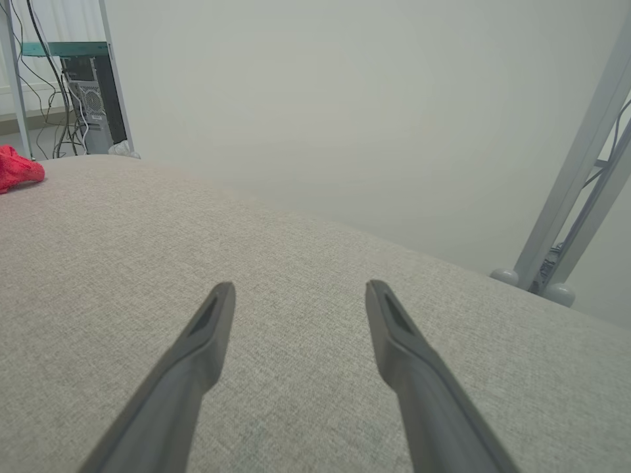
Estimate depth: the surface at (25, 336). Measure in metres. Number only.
0.154
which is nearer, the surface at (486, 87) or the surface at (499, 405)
surface at (499, 405)
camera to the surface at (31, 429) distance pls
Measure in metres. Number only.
0.117
